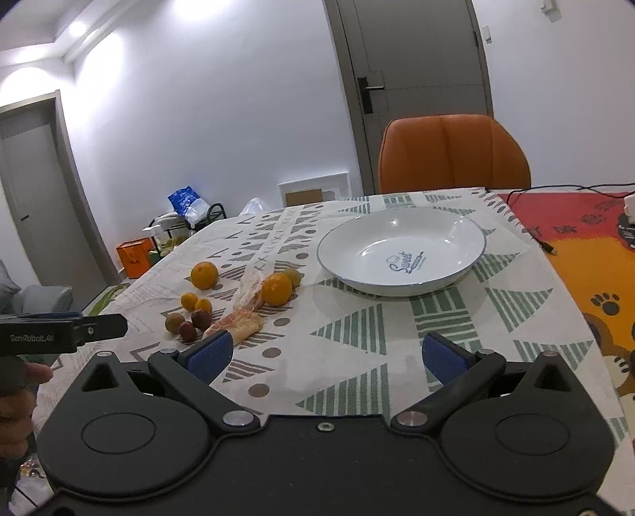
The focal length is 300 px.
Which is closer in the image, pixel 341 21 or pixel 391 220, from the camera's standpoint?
pixel 391 220

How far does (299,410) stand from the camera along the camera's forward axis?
21.4cm

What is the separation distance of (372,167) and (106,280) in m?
2.682

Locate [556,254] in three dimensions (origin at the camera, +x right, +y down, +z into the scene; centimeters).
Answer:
(32.1, -1.1, 32.2)

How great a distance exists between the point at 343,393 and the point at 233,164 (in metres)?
1.982

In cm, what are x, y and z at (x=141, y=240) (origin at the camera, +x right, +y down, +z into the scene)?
(-164.3, -19.6, 226.4)

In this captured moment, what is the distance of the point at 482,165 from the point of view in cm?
79.3

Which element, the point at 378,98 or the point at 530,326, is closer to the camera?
the point at 530,326

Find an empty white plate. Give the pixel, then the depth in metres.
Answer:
(345, 254), 0.401 metres

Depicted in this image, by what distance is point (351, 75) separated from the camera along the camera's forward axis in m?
1.526

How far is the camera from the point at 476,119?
78.0 cm

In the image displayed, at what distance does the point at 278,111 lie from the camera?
1702 mm

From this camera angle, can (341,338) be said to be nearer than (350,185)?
Yes

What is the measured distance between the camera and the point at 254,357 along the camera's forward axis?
0.278 m

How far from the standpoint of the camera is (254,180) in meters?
1.959

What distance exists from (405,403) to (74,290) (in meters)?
2.982

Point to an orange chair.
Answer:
(452, 153)

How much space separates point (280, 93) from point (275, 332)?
1.767 m

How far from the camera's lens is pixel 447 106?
4.961 ft

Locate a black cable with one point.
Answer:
[532, 234]
